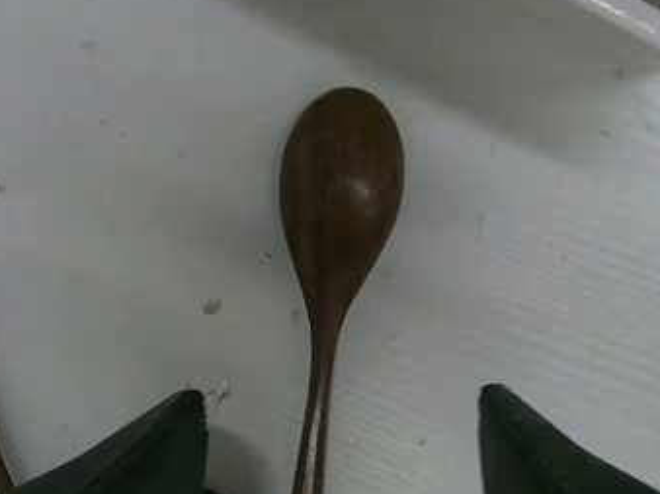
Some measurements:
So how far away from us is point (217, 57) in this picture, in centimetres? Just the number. 20.9
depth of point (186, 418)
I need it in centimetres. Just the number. 12.9
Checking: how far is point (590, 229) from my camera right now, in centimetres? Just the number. 20.1
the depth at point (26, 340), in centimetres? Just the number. 23.0
